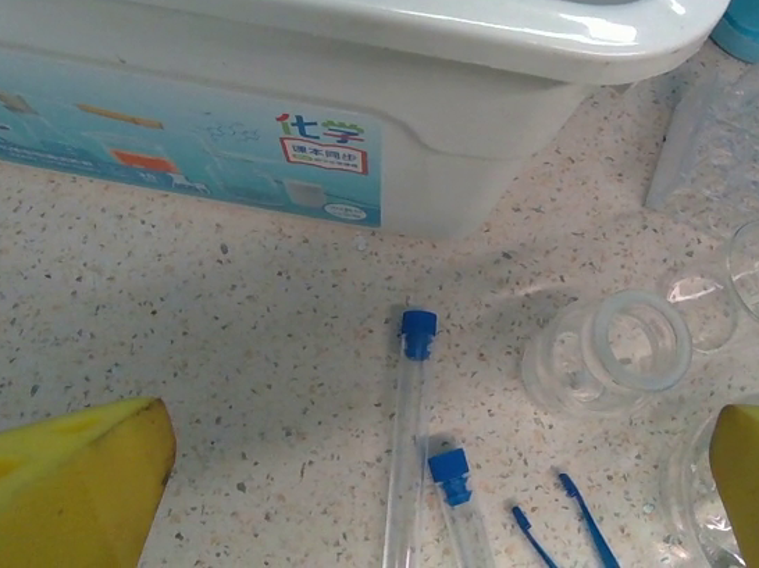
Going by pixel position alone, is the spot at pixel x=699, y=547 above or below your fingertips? In the image, the spot at pixel x=699, y=547 is below the fingertips.
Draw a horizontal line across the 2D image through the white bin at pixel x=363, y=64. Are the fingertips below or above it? The fingertips appear below the white bin at pixel x=363, y=64 in the 2D image.
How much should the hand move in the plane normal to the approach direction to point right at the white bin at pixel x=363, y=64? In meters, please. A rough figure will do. It's 0.02 meters to the left and 0.05 meters up in the gripper's frame.
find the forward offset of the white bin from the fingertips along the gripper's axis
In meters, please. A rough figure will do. Looks like 0.06 meters.
